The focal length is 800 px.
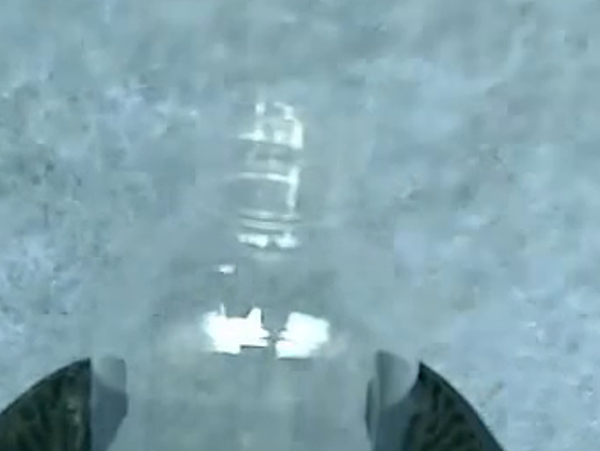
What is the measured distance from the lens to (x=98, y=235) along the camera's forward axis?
0.124 meters

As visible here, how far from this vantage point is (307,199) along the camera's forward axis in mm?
124

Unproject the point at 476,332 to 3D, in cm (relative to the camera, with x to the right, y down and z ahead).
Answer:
(2.9, 1.8, 13.3)

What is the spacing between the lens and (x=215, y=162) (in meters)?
0.121

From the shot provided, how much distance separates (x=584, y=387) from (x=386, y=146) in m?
0.055

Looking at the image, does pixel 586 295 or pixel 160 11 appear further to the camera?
pixel 586 295

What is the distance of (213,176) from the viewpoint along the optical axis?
12.2 centimetres

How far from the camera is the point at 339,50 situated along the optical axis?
11.6cm

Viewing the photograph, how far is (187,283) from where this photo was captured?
0.123m

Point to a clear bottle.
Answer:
[260, 338]

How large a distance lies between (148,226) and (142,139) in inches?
0.55

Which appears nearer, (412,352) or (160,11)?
(160,11)

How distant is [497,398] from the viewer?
0.138 m

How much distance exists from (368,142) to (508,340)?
0.042 metres

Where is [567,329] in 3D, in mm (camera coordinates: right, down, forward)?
(43, 17, 134)

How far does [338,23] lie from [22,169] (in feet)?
0.170

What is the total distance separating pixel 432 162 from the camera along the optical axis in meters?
0.123
